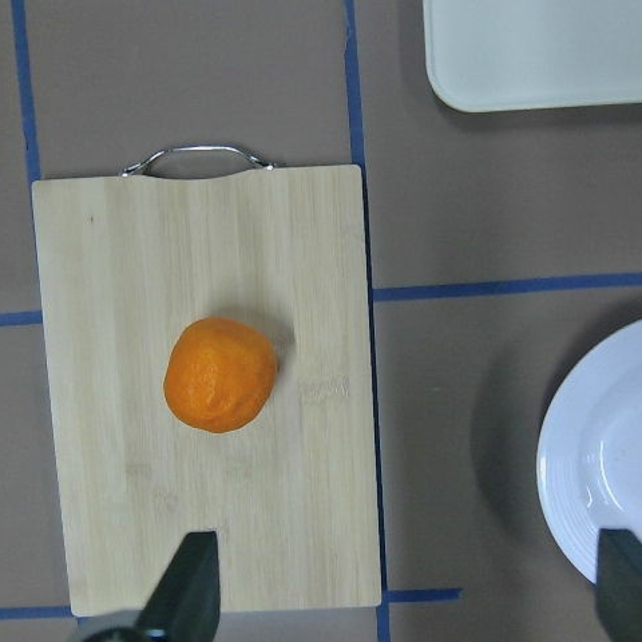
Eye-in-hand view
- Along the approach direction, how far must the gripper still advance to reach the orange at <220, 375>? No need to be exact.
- Approx. 9 in
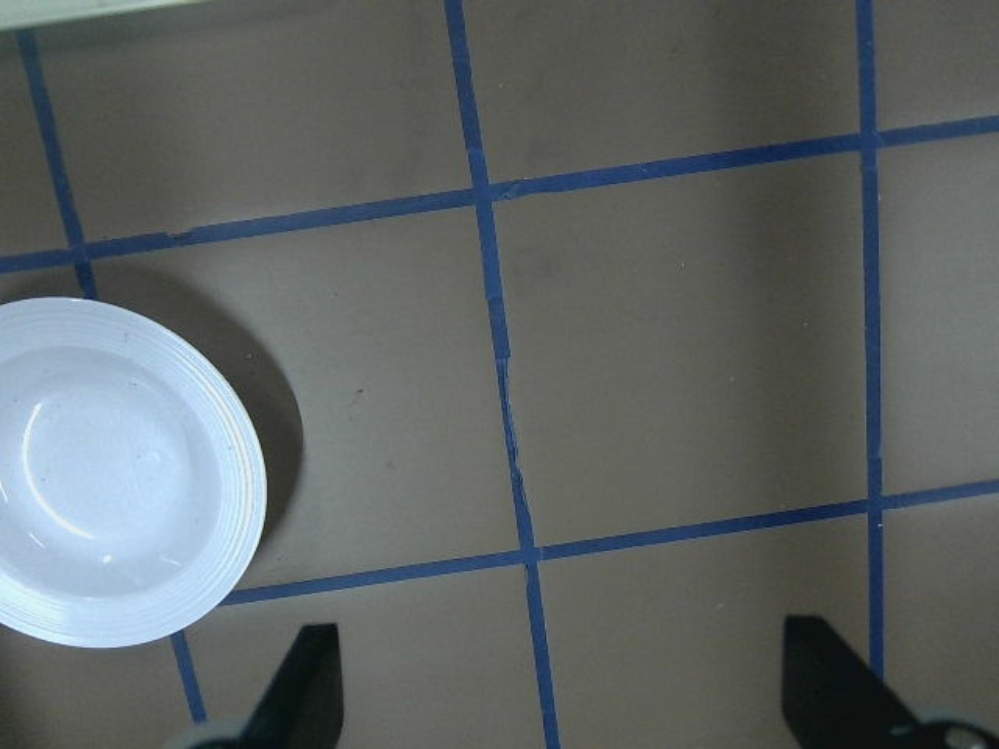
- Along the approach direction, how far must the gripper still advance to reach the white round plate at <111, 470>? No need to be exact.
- Approx. 12 in
